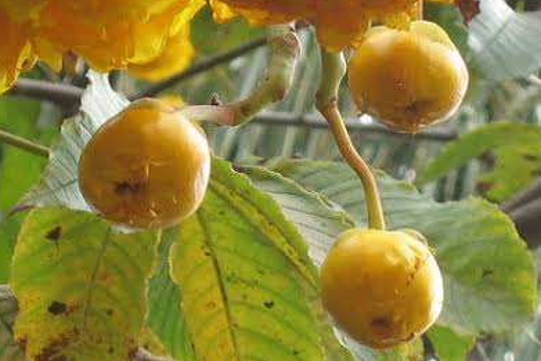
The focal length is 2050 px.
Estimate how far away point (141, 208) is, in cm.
52.1
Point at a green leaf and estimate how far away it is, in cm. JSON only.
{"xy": [453, 238], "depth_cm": 65.8}
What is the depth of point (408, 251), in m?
0.534
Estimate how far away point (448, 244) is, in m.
0.657
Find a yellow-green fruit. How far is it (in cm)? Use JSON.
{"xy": [145, 166], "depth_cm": 51.7}
